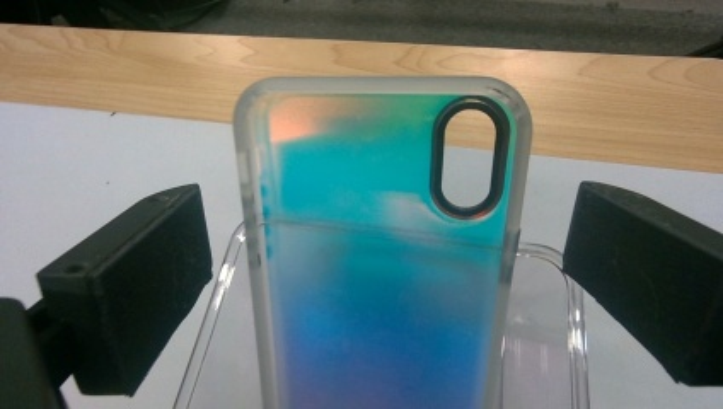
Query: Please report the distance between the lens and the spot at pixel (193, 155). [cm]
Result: The camera is 22.6 centimeters from the spot at pixel (193, 155).
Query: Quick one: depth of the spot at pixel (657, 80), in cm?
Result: The spot at pixel (657, 80) sits about 24.3 centimeters away.
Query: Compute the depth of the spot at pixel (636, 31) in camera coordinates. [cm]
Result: Approximately 101.6 centimeters.
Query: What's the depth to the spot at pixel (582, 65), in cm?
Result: Looks like 25.5 centimeters.
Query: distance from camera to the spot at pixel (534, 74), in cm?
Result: 25.8 centimeters.
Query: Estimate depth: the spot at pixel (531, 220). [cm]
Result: Close to 18.7 centimeters.
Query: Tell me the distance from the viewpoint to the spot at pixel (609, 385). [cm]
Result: It's 14.9 centimeters away.
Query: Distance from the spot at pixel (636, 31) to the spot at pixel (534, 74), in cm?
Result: Roughly 106.5 centimeters in a straight line.
